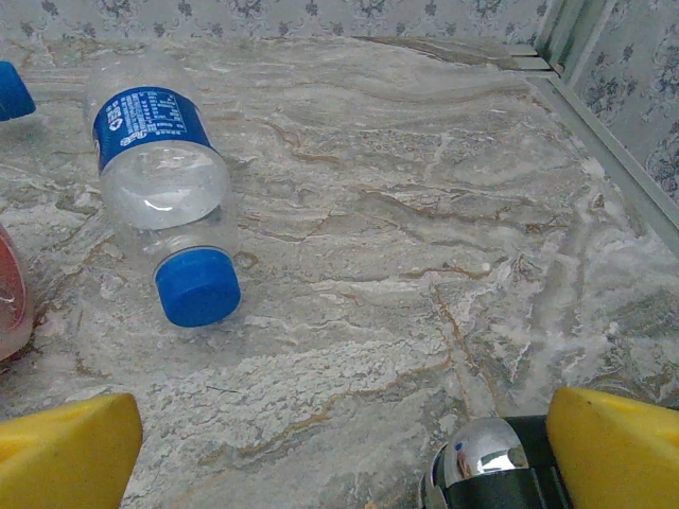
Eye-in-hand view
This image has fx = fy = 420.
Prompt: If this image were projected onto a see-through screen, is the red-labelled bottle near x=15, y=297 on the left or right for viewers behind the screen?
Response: right

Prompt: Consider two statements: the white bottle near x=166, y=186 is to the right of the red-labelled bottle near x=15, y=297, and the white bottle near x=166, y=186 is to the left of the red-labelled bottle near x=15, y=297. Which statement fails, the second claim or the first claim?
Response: the second claim

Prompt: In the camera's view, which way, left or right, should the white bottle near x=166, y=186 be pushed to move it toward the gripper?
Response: right

